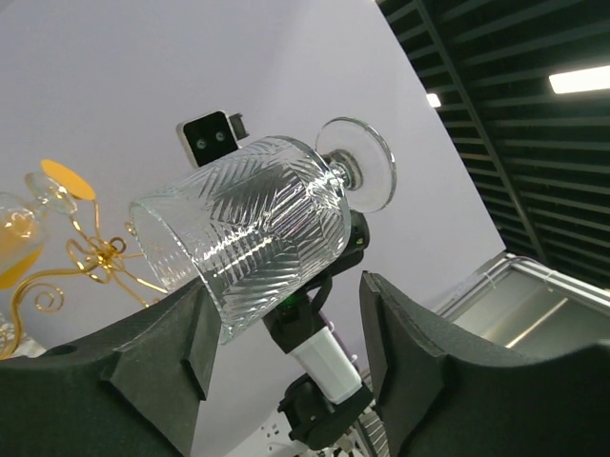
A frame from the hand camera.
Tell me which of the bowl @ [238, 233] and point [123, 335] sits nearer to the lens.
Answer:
Point [123, 335]
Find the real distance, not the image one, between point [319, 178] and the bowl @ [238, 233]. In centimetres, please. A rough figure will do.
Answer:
Roughly 5 cm
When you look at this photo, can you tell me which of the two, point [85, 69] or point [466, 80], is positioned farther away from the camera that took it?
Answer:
Point [466, 80]
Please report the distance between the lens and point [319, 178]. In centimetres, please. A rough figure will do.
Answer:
Roughly 16 cm
